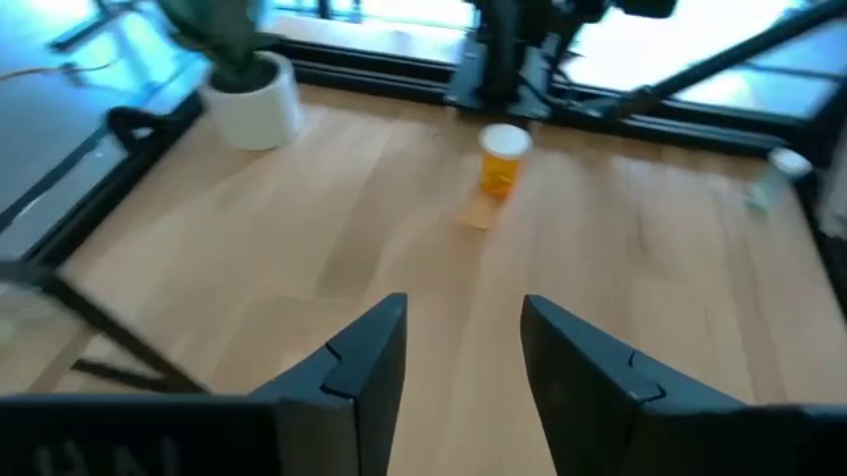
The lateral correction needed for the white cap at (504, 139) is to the right.
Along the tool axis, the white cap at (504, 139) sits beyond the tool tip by 34.0 cm.
